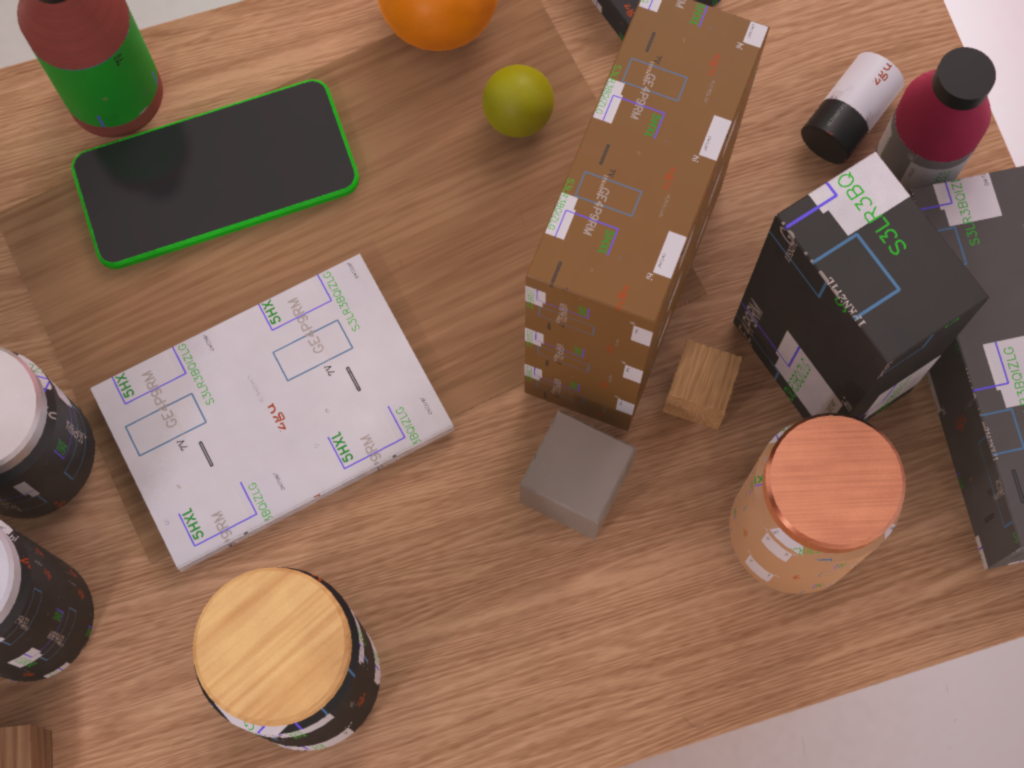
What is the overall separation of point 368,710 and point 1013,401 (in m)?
0.382

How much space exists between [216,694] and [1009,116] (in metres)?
1.246

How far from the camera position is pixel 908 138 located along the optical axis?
888 mm

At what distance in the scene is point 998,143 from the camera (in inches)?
38.90

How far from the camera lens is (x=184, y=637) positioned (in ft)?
2.977

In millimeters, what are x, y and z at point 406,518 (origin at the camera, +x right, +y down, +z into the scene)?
(-60, 76, 925)

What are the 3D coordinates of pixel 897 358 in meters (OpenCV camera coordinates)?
(0.184, -0.012, 0.778)

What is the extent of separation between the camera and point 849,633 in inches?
35.68

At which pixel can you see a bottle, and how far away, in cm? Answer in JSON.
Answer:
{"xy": [939, 120], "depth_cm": 86.5}

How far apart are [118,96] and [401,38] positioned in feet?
0.561

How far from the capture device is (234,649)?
760 millimetres

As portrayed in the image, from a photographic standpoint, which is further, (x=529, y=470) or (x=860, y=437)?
(x=529, y=470)

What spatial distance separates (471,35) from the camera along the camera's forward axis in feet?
3.193

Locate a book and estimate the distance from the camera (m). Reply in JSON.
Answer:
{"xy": [271, 411], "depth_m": 0.932}

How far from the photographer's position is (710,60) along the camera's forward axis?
78.4 cm

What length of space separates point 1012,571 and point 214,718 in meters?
0.451

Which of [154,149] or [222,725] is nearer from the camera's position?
[222,725]

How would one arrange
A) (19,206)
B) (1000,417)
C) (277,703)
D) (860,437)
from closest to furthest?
(277,703)
(860,437)
(1000,417)
(19,206)

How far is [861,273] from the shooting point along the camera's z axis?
78.8 cm
